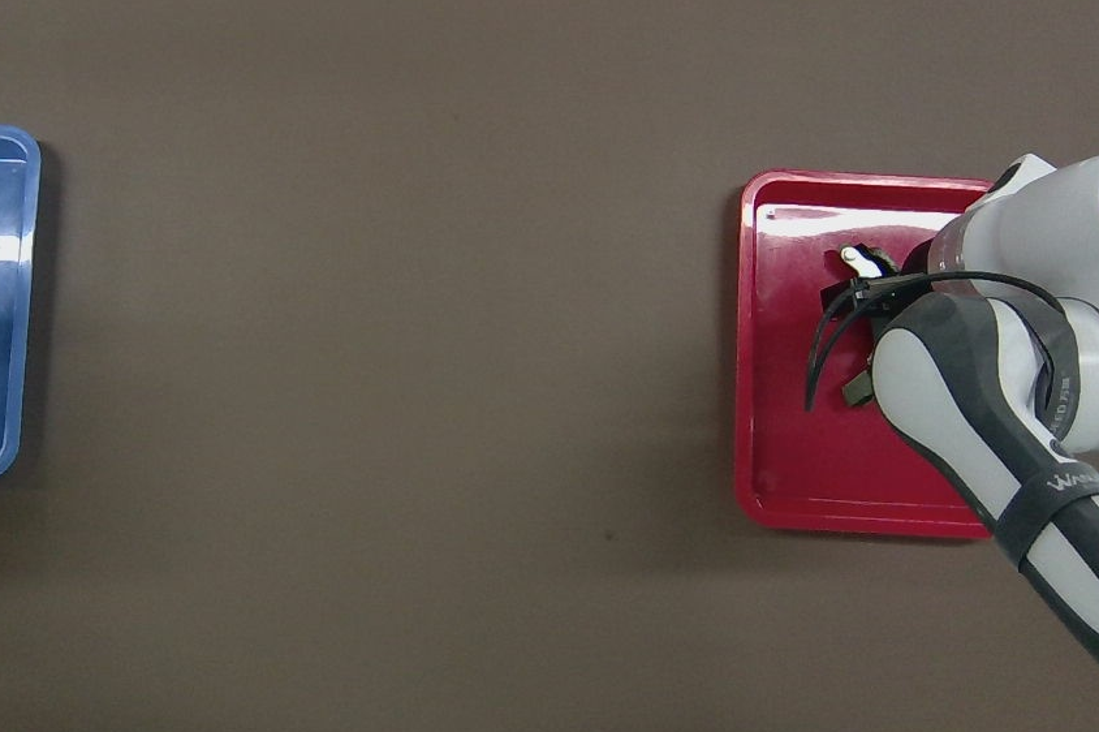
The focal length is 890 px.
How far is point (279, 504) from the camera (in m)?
0.841
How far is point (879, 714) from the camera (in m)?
0.815
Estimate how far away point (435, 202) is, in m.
0.875
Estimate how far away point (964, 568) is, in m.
0.832
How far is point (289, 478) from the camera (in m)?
0.842
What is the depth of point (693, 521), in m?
0.838
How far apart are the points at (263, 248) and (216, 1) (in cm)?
25.2
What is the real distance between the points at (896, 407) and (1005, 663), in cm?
44.4
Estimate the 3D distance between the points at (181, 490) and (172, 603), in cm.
10.4
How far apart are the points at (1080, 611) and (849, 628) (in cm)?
41.8
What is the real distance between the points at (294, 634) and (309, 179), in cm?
43.1
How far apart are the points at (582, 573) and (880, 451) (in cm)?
30.4
